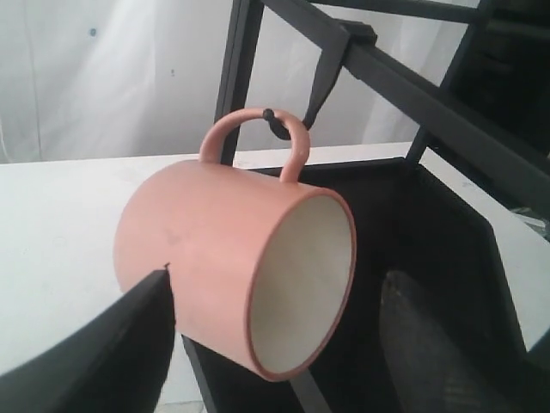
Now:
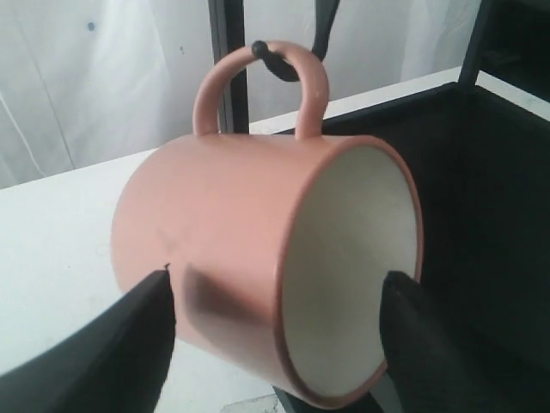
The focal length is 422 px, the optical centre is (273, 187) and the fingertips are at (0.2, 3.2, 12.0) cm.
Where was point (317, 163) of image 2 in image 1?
[292, 201]
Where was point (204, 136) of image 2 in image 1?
[207, 164]
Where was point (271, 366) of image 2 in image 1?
[236, 344]
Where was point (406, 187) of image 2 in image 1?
[349, 231]
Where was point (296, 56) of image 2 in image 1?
[292, 123]
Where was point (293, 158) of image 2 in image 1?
[276, 195]
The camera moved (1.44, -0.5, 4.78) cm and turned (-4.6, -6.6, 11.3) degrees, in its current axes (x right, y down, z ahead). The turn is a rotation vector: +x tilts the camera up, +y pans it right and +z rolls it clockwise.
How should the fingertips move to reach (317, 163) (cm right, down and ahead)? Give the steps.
In image 1: (292, 201)
Lens distortion: small
Corrected for the turn = (292, 201) rotated by (4.6, 6.6, -11.3) degrees = (340, 158)
Parallax in x = 340 - 317 = 23 px
Pixels from centre = 340 - 273 = 67 px
Depth = (focal length × move right - pixels from centre × move ahead) / parallax = (422 × 1.44 - 67 × 4.78) / 23 = (607.68 - 320.26) / 23 = 287.42 / 23 = 12.5 cm
Right of the camera = (x - centre x) × depth / focal length = (317 - 273) × 12.5 / 422 = 1.3 cm
Down from the camera = (y - centre y) × depth / focal length = (163 - 187) × 12.5 / 422 = -0.7 cm
Offset = (right, down, depth) - fingertips = (1.3, -0.7, 12.5) - (0.2, 3.2, 12.0) = (1.1, -3.9, 0.5) cm
If I closed now, would that point be between the fingertips? no
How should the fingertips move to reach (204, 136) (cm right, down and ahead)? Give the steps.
In image 1: (207, 164)
Lens distortion: small
Corrected for the turn = (207, 164) rotated by (4.6, 6.6, -11.3) degrees = (249, 139)
Parallax in x = 249 - 204 = 45 px
Pixels from centre = 249 - 273 = -24 px
Depth = (focal length × move right - pixels from centre × move ahead) / parallax = (422 × 1.44 - (-24) × 4.78) / 45 = (607.68 - (-114.72)) / 45 = 722.4 / 45 = 16.1 cm
Right of the camera = (x - centre x) × depth / focal length = (204 - 273) × 16.1 / 422 = -2.6 cm
Down from the camera = (y - centre y) × depth / focal length = (136 - 187) × 16.1 / 422 = -1.9 cm
Offset = (right, down, depth) - fingertips = (-2.6, -1.9, 16.1) - (0.2, 3.2, 12.0) = (-2.8, -5.1, 4.1) cm
If I closed now, would that point be between the fingertips? no
